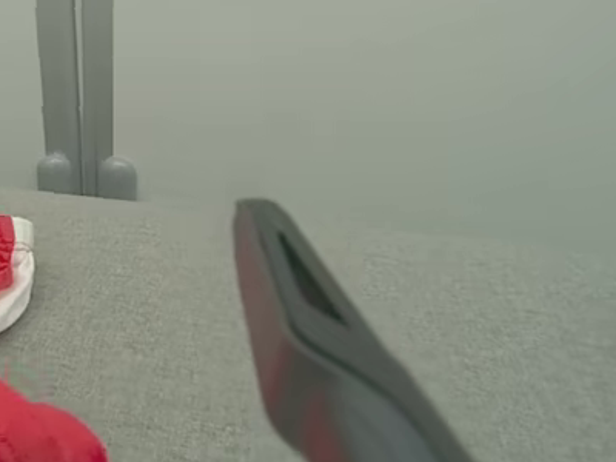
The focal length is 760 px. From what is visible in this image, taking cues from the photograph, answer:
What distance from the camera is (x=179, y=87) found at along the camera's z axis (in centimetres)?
72.1

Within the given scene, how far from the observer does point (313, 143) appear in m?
0.752

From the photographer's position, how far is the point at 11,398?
0.235m

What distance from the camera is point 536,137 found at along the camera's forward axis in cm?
75.4

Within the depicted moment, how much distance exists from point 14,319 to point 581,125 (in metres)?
0.573

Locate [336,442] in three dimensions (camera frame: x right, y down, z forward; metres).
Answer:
(0.002, 0.020, 0.080)

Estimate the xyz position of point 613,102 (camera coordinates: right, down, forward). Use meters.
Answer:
(0.246, -0.111, 0.740)

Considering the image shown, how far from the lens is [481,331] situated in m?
0.376

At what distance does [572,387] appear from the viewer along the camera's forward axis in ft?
1.161

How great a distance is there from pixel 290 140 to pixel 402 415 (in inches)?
26.66

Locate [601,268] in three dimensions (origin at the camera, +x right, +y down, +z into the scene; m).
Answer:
(0.142, 0.017, 0.454)

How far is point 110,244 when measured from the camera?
396mm

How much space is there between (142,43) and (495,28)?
297 millimetres

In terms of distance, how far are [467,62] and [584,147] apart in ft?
0.420

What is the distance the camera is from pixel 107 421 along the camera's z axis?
0.285 m

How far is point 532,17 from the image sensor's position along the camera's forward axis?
699mm
